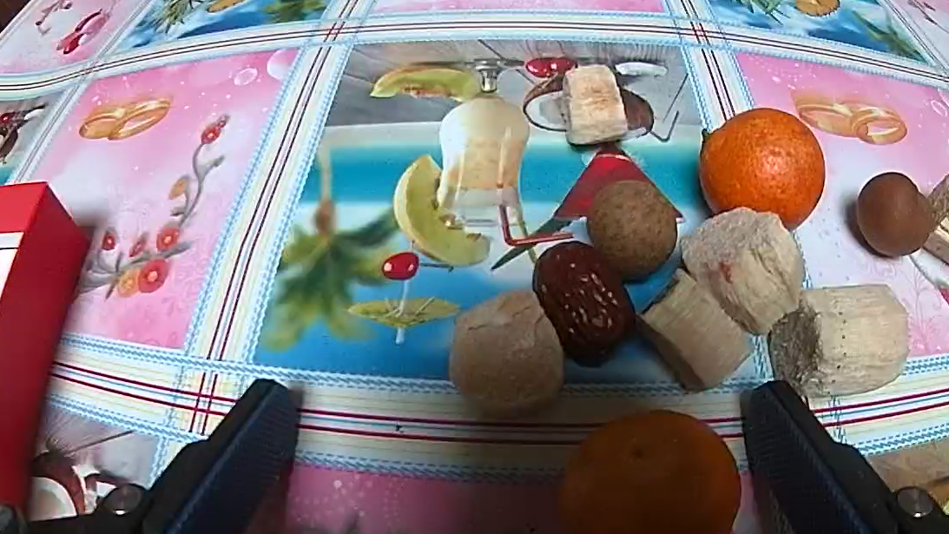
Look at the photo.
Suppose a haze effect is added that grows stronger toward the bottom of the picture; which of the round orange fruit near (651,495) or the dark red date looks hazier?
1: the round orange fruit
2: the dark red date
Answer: 1
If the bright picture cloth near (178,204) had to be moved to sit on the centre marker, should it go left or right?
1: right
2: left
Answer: 1
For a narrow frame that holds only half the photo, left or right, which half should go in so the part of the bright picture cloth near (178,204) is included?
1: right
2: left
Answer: 2
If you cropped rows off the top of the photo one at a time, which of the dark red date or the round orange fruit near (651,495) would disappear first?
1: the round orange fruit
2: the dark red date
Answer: 2
